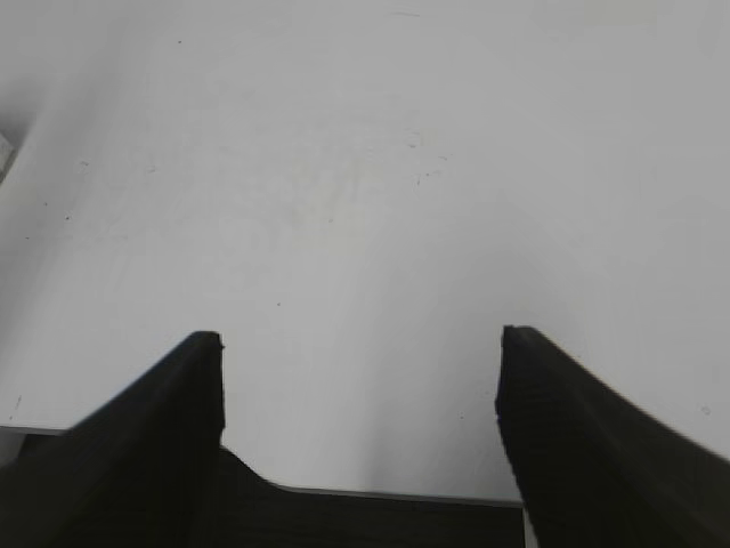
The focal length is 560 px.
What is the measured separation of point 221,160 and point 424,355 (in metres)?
0.24

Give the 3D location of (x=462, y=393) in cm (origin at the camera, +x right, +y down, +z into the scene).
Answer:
(5.9, 8.7, 35.0)

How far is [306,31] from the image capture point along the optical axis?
1.845ft

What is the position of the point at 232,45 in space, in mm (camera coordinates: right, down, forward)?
(-135, -207, 560)

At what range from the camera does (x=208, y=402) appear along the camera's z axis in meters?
0.11

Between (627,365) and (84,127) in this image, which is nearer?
(627,365)

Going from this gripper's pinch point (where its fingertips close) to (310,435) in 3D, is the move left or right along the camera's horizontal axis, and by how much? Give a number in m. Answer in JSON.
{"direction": "left", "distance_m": 0.033}

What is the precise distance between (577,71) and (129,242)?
1.330ft

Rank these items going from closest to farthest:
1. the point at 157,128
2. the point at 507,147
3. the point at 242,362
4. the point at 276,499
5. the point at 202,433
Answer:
the point at 202,433 → the point at 276,499 → the point at 242,362 → the point at 507,147 → the point at 157,128

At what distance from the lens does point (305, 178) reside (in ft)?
1.50

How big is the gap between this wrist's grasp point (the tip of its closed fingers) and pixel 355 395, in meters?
0.24

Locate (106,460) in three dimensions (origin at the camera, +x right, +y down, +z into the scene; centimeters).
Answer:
(-3.4, 2.7, 7.3)

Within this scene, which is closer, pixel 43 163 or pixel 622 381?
pixel 622 381

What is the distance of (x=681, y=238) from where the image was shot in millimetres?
398

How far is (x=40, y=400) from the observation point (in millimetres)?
368

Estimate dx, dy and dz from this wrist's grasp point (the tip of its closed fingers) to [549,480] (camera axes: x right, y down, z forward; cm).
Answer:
(3.2, 1.3, -2.5)

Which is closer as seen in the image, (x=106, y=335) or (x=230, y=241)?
(x=106, y=335)

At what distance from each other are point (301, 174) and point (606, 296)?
248mm

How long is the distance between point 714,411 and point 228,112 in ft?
1.42

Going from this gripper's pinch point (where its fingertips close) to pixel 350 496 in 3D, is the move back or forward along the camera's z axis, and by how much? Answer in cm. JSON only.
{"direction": "forward", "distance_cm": 20.3}

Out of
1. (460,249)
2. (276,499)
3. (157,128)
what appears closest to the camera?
(276,499)

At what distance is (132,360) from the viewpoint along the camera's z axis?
38.0 cm

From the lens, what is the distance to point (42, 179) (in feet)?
1.57

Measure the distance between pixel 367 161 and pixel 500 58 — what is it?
0.17m

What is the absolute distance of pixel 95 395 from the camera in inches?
14.48

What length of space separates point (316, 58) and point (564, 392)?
50.2cm

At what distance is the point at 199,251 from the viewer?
42.5cm
